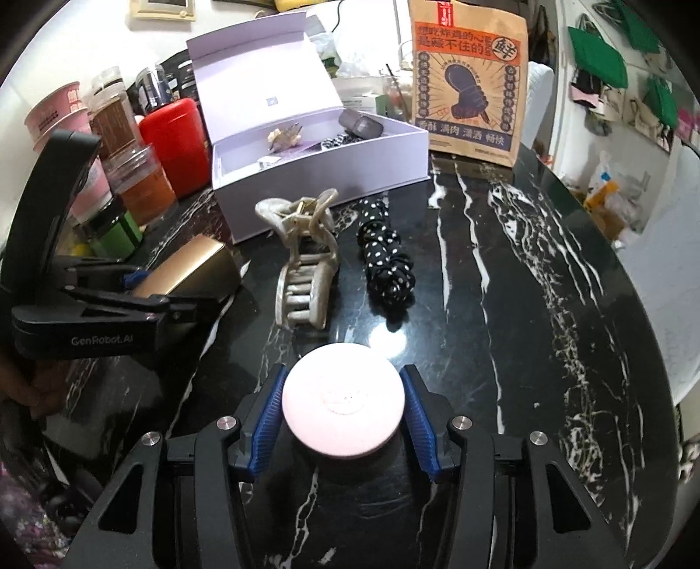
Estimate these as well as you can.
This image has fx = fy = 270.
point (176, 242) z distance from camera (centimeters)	26.1
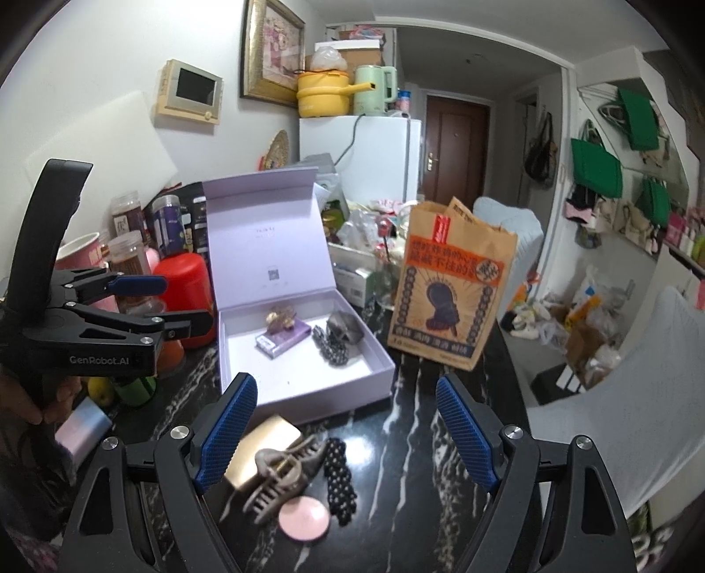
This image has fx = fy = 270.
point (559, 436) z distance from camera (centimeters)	49.8
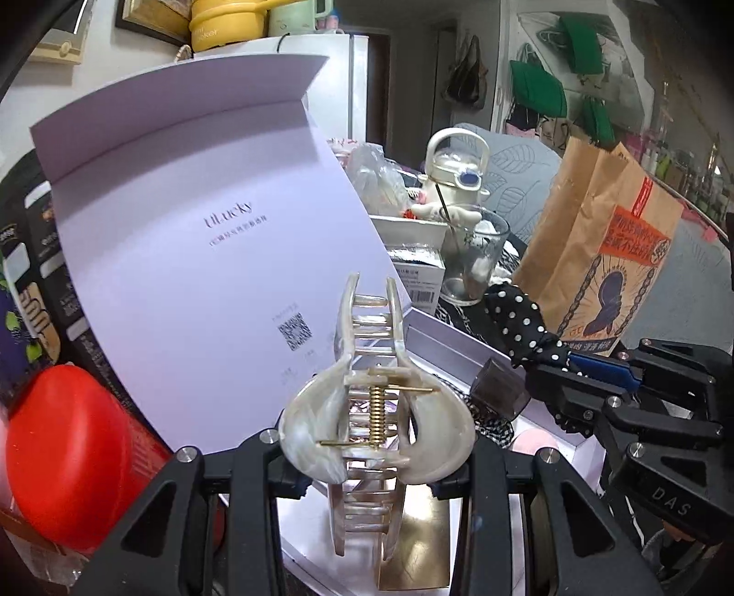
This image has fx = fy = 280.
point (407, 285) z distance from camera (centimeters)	30.4
